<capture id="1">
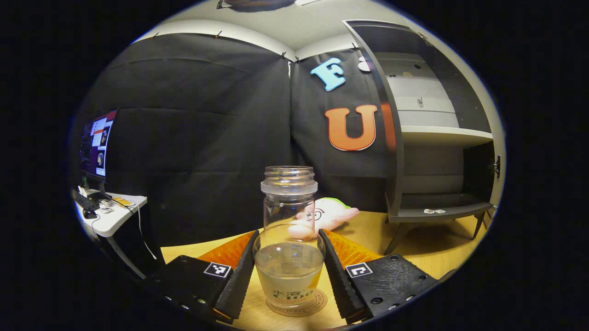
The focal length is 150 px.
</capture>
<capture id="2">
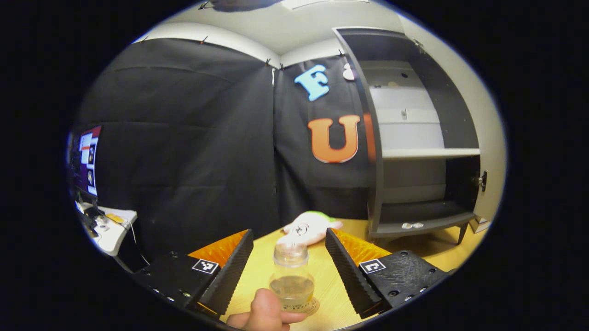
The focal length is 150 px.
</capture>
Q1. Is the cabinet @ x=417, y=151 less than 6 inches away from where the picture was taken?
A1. no

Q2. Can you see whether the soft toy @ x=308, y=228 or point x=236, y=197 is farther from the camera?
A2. point x=236, y=197

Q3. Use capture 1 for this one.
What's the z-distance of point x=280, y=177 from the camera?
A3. approximately 4.0 inches

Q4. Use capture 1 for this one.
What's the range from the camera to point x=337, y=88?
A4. approximately 32.7 inches

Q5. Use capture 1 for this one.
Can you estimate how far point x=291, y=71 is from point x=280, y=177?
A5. approximately 55.3 inches

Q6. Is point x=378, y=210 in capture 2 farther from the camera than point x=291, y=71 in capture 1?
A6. no

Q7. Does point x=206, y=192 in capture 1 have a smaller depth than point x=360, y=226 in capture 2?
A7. no

